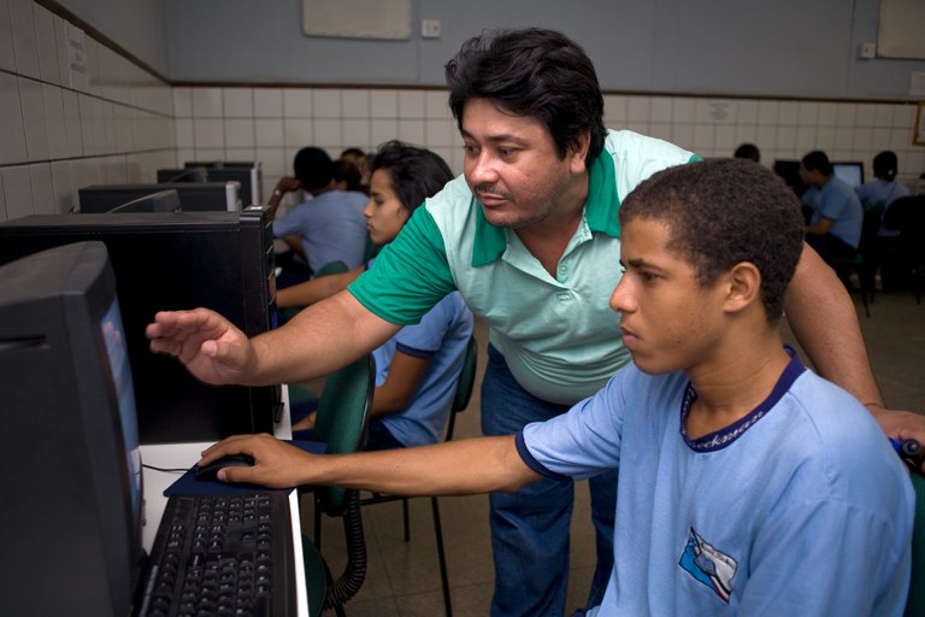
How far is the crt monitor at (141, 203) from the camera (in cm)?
153.3
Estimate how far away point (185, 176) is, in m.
2.97
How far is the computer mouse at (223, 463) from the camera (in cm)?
110.2
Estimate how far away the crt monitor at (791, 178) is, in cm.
593.4
